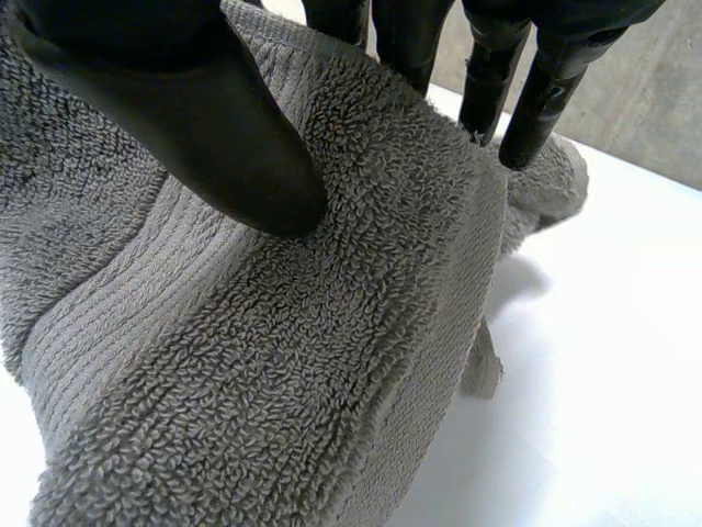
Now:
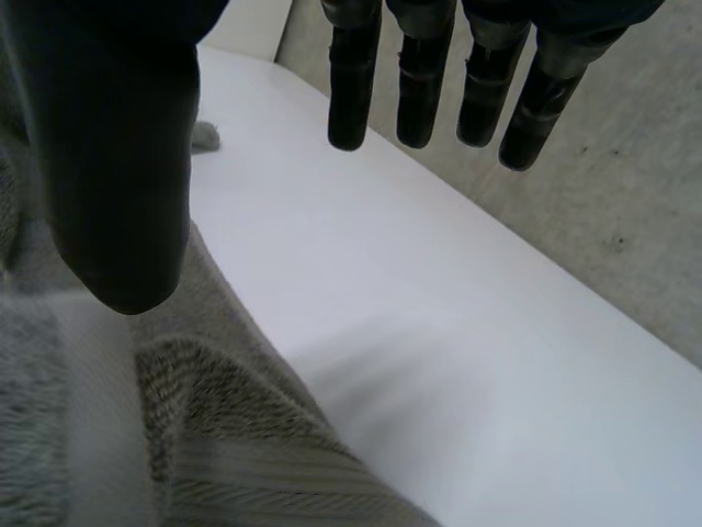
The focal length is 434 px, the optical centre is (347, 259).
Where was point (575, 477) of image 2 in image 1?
out of view
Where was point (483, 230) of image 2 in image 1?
[630, 179]
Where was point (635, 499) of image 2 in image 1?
out of view
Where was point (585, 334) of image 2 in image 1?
out of view
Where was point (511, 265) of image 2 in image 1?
[681, 212]
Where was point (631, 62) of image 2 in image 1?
out of view
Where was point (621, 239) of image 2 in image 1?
out of view
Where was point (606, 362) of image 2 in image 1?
out of view
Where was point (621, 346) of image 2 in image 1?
out of view
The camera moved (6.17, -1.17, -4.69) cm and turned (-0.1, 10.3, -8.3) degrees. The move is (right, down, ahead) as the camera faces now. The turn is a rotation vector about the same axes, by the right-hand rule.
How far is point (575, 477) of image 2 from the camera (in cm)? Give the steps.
Match in image 1: out of view, so can't triangulate
Estimated depth: about 33.4 cm
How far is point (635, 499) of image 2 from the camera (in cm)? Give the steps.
Match in image 1: out of view, so can't triangulate
Estimated depth: about 33.8 cm
